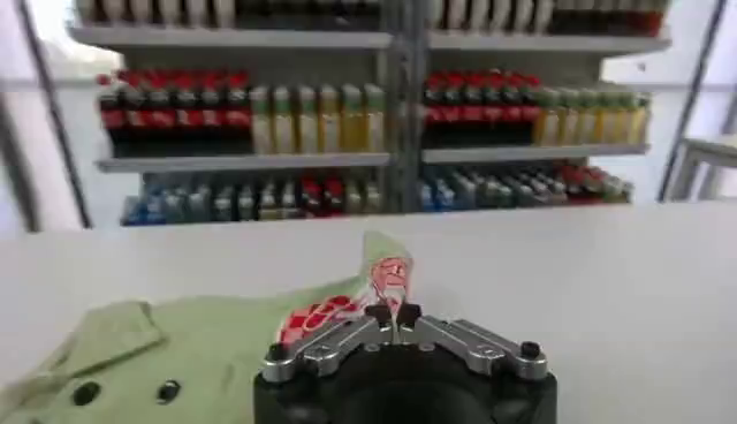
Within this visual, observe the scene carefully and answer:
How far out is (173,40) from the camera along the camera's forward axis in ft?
3.470

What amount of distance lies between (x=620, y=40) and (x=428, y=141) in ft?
2.353

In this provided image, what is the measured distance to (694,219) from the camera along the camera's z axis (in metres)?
0.587

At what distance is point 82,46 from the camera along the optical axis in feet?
3.683

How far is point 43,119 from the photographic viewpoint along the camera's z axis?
1618mm

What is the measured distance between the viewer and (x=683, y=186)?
127.9 cm

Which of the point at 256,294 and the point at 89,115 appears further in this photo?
the point at 89,115

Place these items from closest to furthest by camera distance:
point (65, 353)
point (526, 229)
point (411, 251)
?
point (65, 353) < point (411, 251) < point (526, 229)

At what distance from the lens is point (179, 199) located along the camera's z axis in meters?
1.202

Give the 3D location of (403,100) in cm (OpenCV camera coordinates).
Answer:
(10.0, -34.5, 112.7)

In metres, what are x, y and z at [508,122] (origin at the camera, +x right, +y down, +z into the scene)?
(0.479, -0.326, 1.310)

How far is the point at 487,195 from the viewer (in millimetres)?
1358

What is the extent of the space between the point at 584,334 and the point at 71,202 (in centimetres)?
212.5

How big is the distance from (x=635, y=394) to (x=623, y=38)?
1.389 meters

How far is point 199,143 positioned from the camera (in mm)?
1180

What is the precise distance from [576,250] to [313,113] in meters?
0.918

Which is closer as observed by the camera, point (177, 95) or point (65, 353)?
point (65, 353)

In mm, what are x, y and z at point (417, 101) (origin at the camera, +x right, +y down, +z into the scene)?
(139, -334, 1105)

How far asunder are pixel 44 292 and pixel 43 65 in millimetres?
890

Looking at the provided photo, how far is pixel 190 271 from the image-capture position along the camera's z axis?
41.6 cm

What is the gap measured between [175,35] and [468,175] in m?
1.086

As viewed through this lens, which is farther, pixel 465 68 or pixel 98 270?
pixel 465 68

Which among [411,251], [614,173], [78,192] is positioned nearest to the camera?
[411,251]
